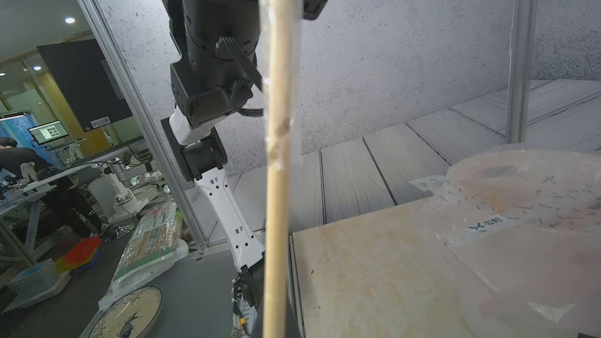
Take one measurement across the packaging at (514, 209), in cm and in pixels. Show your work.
Physical span ~ 22.9 cm
Edge pixels: (514, 146), (514, 319)
Span in pixels = 319 - 146 = 173 px
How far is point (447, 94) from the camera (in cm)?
64.8
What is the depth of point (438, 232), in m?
0.32
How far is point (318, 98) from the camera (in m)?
0.65
